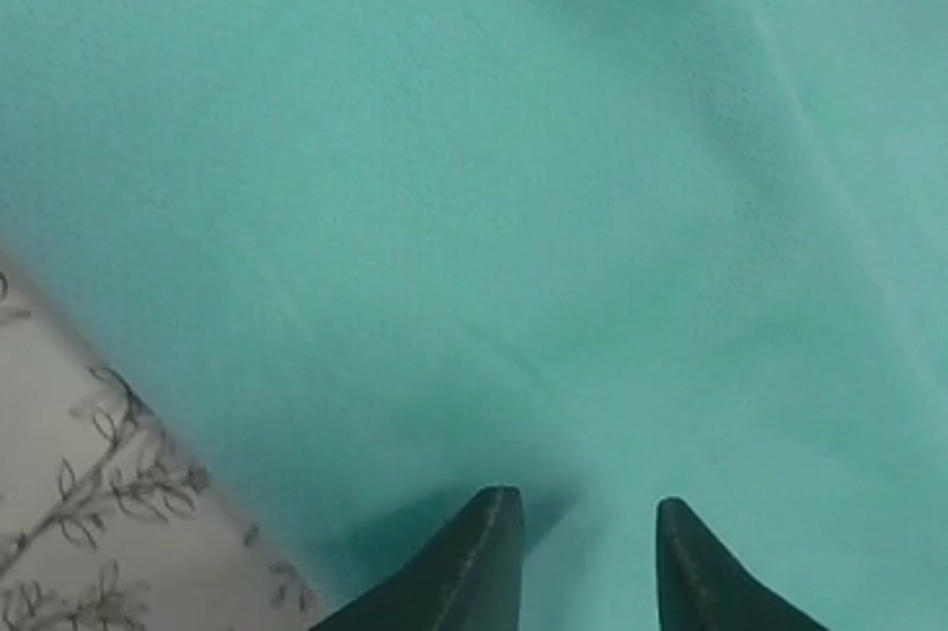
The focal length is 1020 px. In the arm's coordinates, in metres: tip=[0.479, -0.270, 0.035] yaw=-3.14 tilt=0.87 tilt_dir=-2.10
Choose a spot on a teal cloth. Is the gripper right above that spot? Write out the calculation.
Teal cloth: pixel (802, 148)
Going straight down, the gripper lands at: (539, 495)
Error right in the picture ≈ 0.047 m
Error up in the picture ≈ 0.055 m
Picture right, in the arm's axes = (cos(yaw), sin(yaw)) = (cos(-3.14), sin(-3.14)) = (-1.000, -0.002)
Picture up, in the arm's axes = (-sin(yaw), cos(yaw)) = (0.002, -1.000)
Move = error right × picture right + error up × picture up = 0.047 × (-1.000, -0.002) + 0.055 × (0.002, -1.000) = (-0.047, -0.055) m
New position = tip + move = (0.479, -0.270) + (-0.047, -0.055) = (0.432, -0.325) m
Distance to move = √((-0.047)² + (-0.055)²) = 0.072 m
Lined up (within 0.02 m)? 0.072 ≥ 0.02, so no
